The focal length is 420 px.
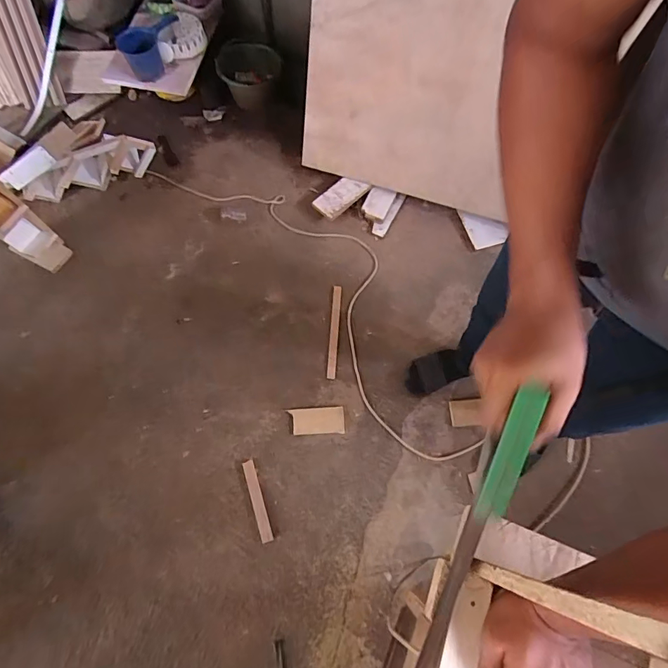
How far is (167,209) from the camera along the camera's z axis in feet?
5.406

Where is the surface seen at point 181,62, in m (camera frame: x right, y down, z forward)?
(-0.551, -0.980, 1.532)

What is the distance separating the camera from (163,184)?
1.645 metres

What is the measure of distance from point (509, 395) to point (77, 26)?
6.981 ft

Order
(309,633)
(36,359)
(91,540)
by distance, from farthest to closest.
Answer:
1. (36,359)
2. (91,540)
3. (309,633)

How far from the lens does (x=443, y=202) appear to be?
1571 mm

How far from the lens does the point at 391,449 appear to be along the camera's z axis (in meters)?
1.320

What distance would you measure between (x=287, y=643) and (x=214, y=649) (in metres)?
0.200

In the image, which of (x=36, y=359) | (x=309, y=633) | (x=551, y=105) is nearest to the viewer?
(x=551, y=105)

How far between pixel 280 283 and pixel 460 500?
2.988ft

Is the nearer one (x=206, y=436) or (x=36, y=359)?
(x=206, y=436)

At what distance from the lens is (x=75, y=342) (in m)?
1.540

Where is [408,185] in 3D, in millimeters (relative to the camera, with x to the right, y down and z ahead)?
(277, -549, 1565)

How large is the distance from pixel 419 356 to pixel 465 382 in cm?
16.8

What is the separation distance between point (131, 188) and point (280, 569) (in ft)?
4.680

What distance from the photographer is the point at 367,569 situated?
120.1 cm

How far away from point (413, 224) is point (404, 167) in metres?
0.203

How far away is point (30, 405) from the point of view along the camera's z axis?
143.2cm

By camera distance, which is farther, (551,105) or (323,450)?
(323,450)

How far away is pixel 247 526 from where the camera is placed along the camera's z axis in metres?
1.239

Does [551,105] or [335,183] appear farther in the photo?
[335,183]

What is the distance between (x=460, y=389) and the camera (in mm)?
1370

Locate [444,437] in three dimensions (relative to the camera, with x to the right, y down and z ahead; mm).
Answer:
(348, 326, 1339)
